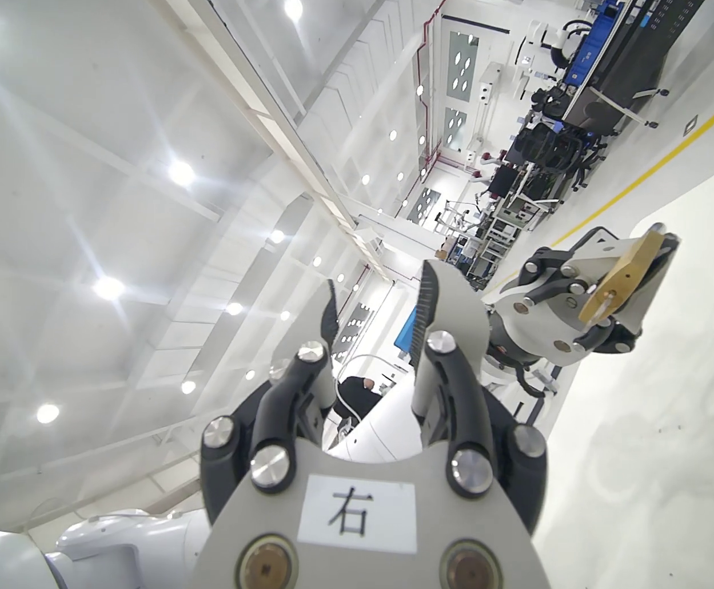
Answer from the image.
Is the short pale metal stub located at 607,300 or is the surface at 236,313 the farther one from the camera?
the surface at 236,313
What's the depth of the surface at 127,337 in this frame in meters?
3.27 meters
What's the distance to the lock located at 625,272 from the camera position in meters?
0.13 meters
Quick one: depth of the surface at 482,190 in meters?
5.62 meters
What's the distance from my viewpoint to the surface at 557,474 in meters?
0.39 meters
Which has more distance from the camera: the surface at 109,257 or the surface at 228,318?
the surface at 228,318
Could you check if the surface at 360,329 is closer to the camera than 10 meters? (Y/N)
Y
